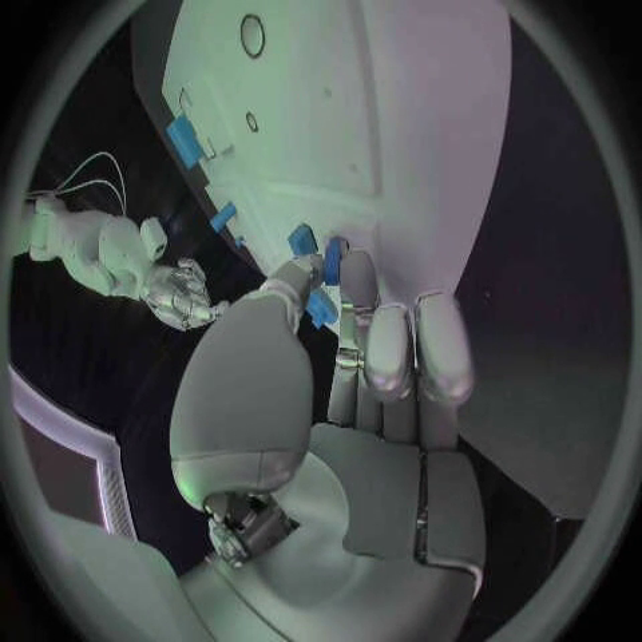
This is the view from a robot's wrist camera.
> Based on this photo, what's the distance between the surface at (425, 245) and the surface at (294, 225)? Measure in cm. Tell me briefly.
Estimated: 11.0 cm.
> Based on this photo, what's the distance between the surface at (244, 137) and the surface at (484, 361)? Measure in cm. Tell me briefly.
Around 23.9 cm, point to point.
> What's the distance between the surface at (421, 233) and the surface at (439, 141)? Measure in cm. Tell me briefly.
They're about 3.8 cm apart.
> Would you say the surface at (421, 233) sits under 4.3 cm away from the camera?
no
